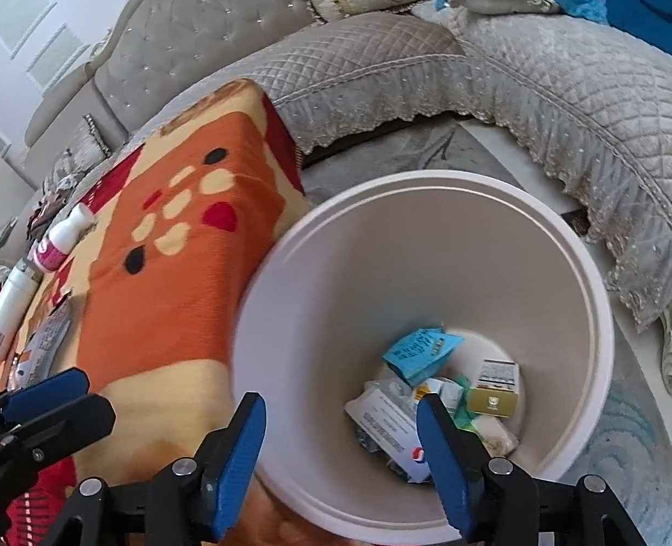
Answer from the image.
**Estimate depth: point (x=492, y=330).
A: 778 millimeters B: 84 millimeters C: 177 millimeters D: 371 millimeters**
D

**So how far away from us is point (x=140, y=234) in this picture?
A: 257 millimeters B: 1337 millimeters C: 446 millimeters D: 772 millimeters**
A

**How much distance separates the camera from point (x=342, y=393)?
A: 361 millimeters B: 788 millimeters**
A

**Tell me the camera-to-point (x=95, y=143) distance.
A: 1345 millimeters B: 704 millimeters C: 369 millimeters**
A

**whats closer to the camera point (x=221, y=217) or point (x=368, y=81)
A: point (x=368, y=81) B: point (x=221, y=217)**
B

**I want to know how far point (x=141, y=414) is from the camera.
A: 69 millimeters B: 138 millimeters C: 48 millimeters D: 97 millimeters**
B

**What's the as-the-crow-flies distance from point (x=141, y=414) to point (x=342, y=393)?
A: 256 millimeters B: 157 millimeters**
A

